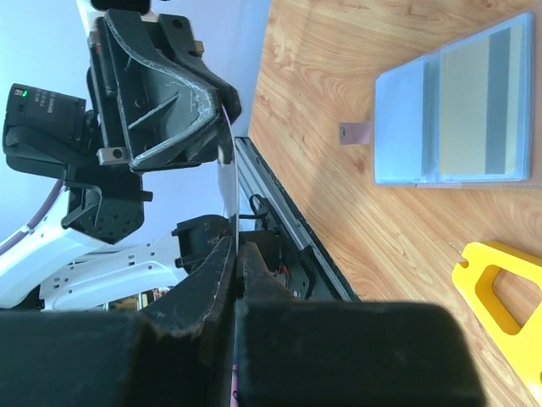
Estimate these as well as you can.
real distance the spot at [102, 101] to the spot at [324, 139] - 0.269 meters
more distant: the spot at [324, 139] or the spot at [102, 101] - the spot at [324, 139]
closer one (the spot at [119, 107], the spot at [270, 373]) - the spot at [270, 373]
